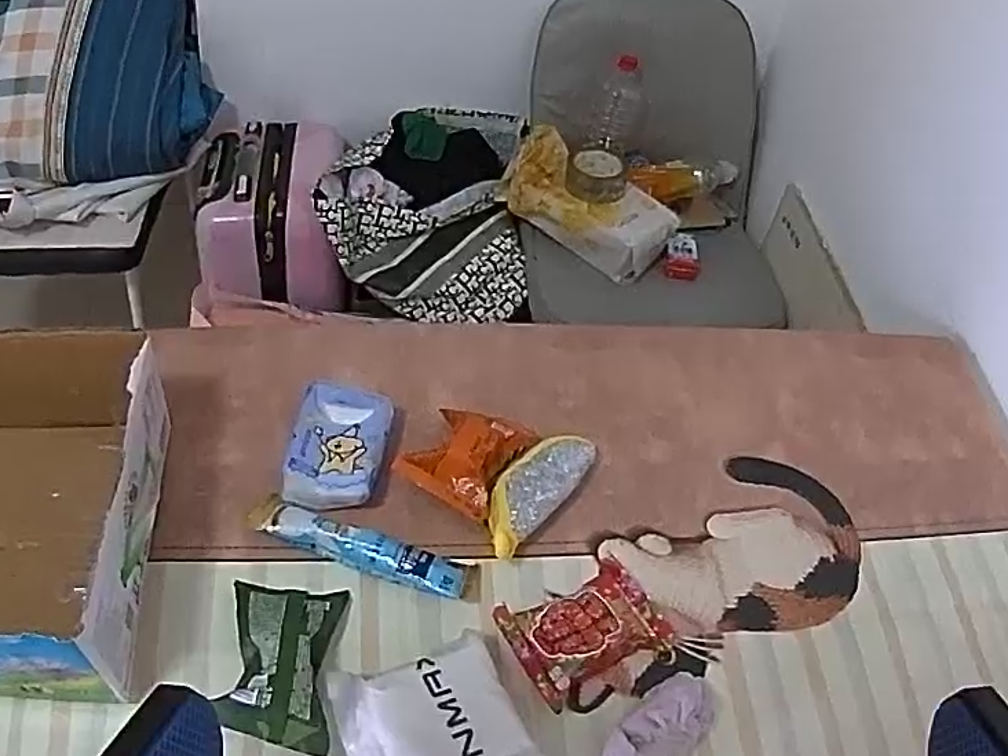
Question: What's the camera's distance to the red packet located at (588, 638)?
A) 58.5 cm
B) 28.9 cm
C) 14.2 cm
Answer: A)

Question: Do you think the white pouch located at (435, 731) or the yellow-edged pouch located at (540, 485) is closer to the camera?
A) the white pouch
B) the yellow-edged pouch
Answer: A)

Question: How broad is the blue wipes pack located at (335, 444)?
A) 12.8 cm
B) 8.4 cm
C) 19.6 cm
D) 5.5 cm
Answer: B)

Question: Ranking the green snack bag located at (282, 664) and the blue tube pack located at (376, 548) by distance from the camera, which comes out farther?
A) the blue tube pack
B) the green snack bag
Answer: A)

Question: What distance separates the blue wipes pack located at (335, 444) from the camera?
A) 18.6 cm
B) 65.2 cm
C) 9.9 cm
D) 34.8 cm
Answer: B)

